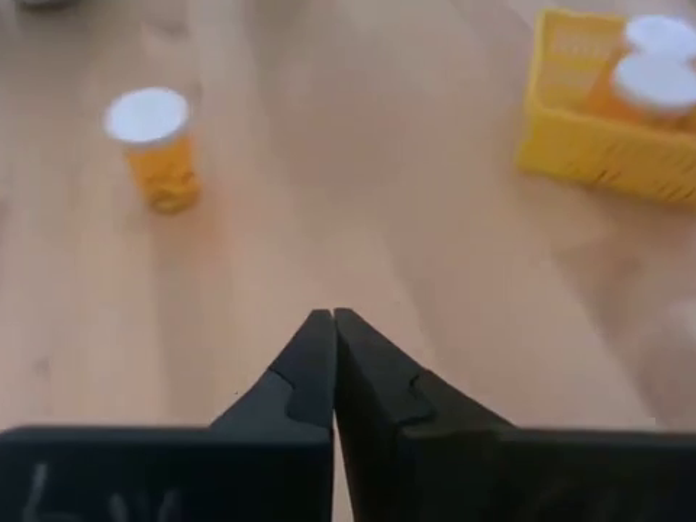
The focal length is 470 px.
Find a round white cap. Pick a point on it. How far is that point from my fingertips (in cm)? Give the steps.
Where the fingertips would meet: at (327, 340), depth ≈ 10.9 cm
Round white cap: at (147, 115), depth ≈ 25.8 cm
Ahead = object depth − fingertip depth = 25.8 − 10.9 = 14.9 cm
Right of the fingertips ≈ -8.4 cm
Down from the fingertips ≈ -9.8 cm
Total distance = √(ahead² + right² + down²) = √(14.9² + (-8.4)² + (-9.8)²) = 19.7 cm
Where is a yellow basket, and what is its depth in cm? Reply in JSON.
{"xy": [676, 167], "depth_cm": 26.6}
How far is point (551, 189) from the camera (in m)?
0.312
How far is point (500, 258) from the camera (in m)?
0.282
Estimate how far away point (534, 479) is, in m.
0.035
